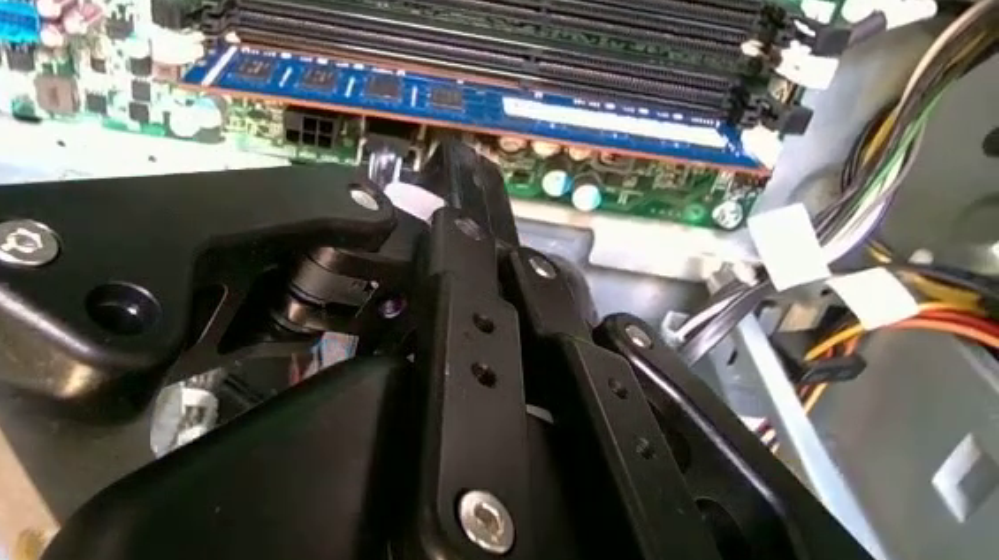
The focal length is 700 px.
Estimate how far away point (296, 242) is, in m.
0.100
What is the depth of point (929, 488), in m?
0.179
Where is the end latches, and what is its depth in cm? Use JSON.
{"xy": [778, 110], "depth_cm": 16.7}
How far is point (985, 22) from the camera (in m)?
0.164
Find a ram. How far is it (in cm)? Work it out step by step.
Location: (480, 110)
Edges: (195, 63), (742, 146)
Size in the image = √((742 - 195)² + (146 - 63)²) = 553 px
Physical size ≈ 13.2 cm
Depth = focal length · physical size / size in the image = 700 · 13.2 / 553 = 16.7 cm
